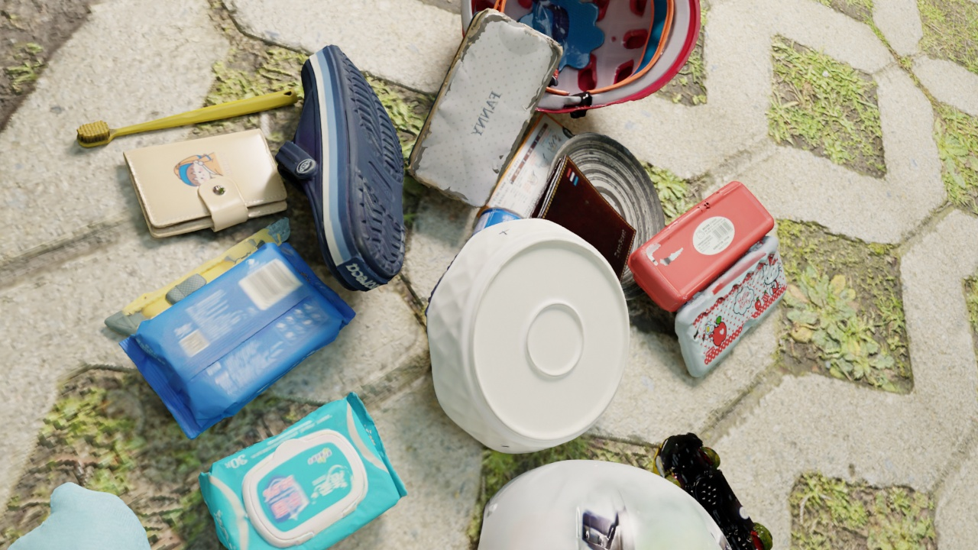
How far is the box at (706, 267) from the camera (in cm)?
75.8
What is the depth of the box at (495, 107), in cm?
65.3
